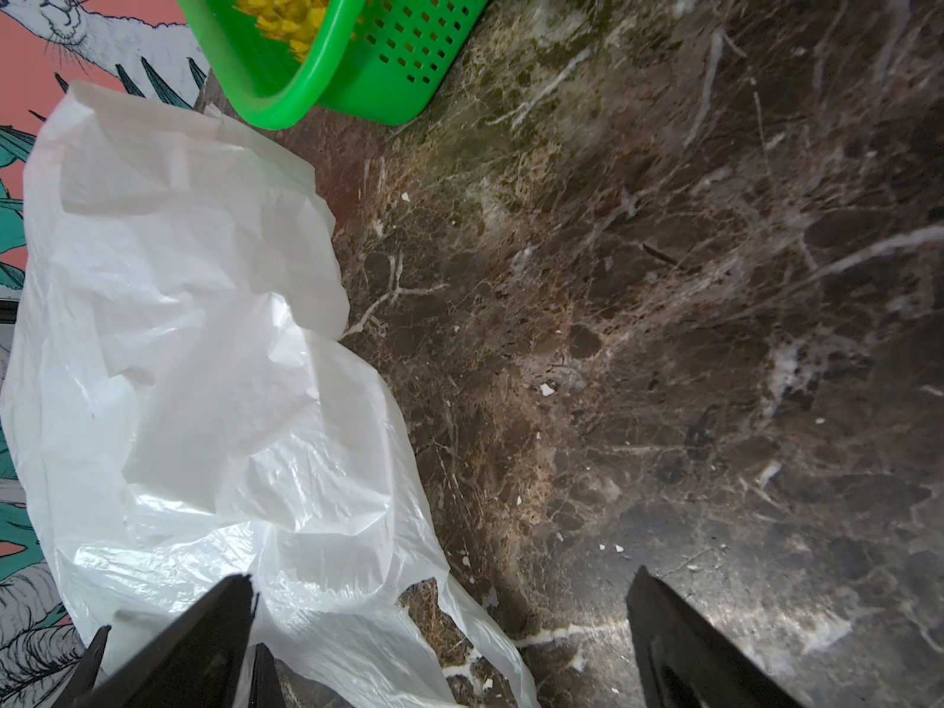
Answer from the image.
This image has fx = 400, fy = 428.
### Is the green basket @ (387, 45) less than 7 inches from where the fingers end? Write 1 for yes and 0 for no.
0

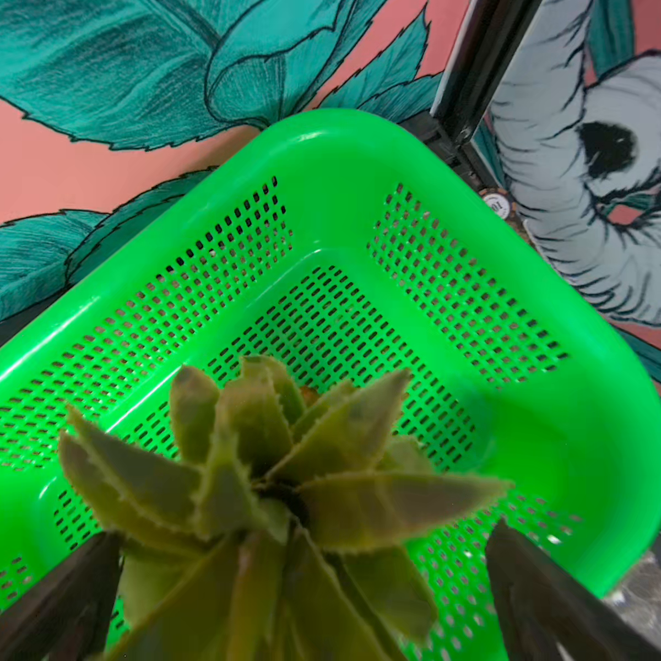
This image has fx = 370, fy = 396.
### Is the green basket @ (331, 258) less than 4.6 inches from where the fingers end? Write 1 for yes and 0 for no.
0

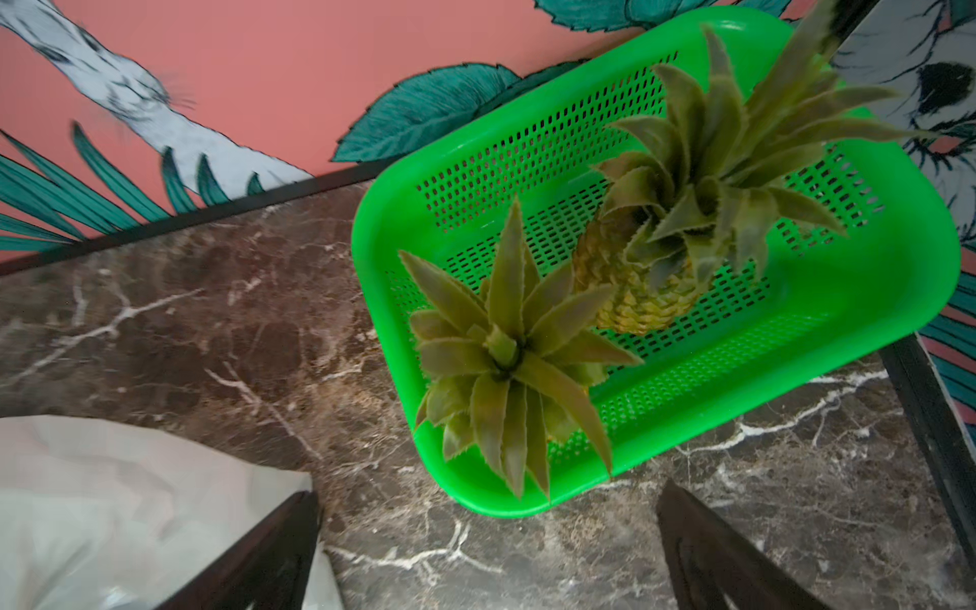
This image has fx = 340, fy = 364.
### Is the green basket @ (842, 295) less than 20 inches from where the fingers end? Write 1 for yes and 0 for no.
1

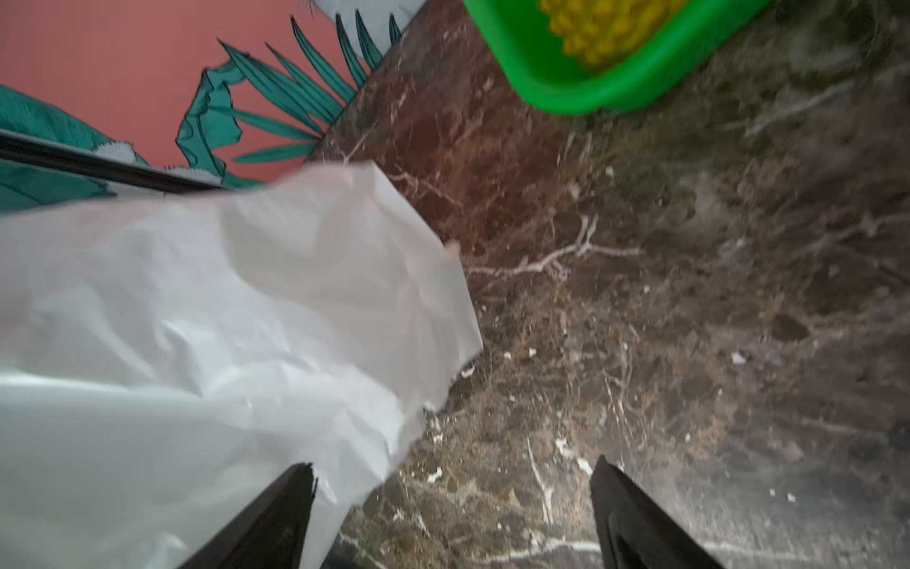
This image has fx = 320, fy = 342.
### Is the green basket @ (548, 78) less than 4 inches from where the fingers end? Write 1 for yes and 0 for no.
0

